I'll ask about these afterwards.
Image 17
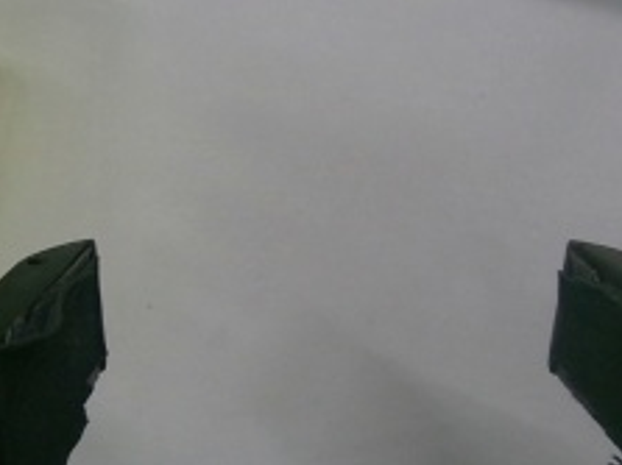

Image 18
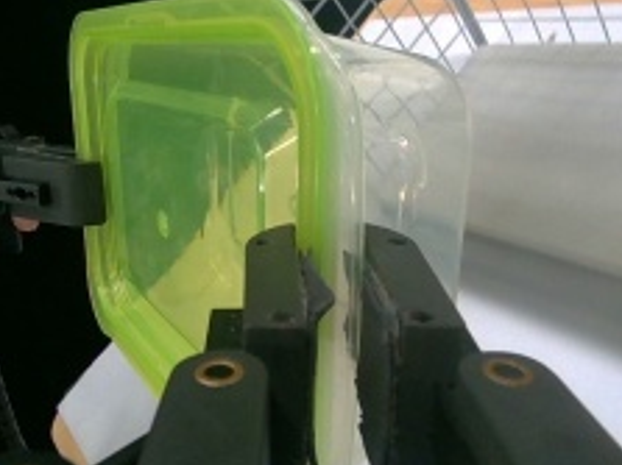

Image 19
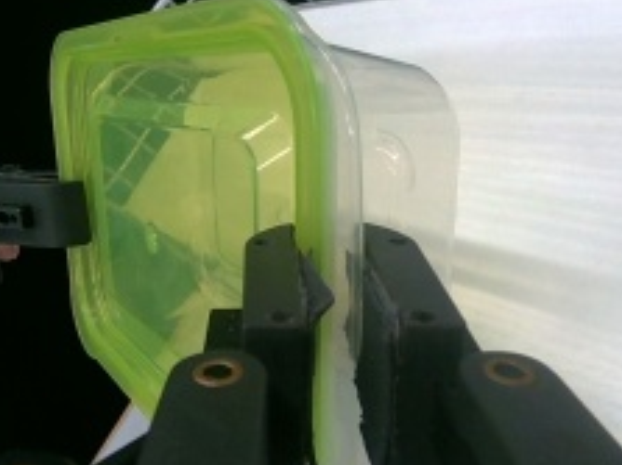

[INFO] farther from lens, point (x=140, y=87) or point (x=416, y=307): point (x=140, y=87)
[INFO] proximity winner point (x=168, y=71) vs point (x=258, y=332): point (x=258, y=332)
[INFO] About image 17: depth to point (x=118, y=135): 181 millimeters
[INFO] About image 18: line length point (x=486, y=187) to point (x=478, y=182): 8 millimeters
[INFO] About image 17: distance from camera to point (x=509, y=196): 165 millimeters
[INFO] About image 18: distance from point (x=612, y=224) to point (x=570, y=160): 55 millimeters
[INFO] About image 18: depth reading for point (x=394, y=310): 80 millimeters
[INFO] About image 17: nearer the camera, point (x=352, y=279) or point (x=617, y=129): point (x=352, y=279)
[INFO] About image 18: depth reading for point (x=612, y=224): 330 millimeters
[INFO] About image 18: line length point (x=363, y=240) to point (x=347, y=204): 7 millimeters
